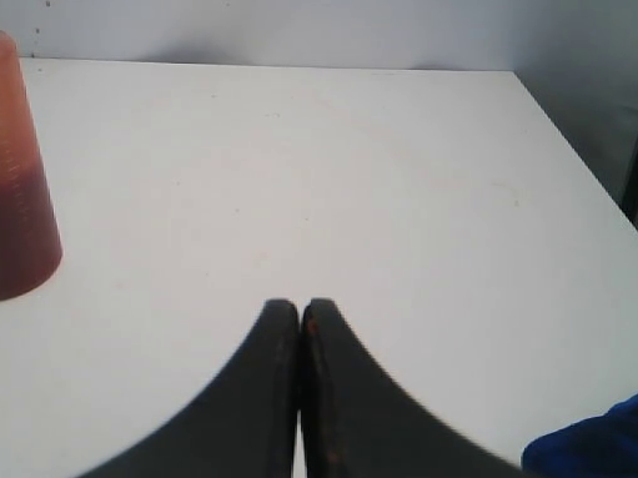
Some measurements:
1. Can you estimate how far the point at (350, 452) is from the point at (217, 24) (cm)? No need to be exact. Spell it out.
seventy centimetres
2. Estimate how far from the lens the point at (217, 24) is. I need it in cm. No need to be exact. Spell it out.
seventy centimetres
3. Relative to the point at (350, 452), how far back does the point at (106, 0) sit (cm)? No need to be exact. Spell it out.
sixty-one centimetres
4. Compared with the point at (583, 101), is the point at (80, 461) closer to the camera? Yes or no?
yes
5. What distance is the point at (174, 55) from the camera at (cm)? No need to be exact. Spell it out.
seventy-two centimetres
6. How far does the camera sit from the point at (280, 124) (cm)? No need to be exact. Spell it out.
sixty centimetres
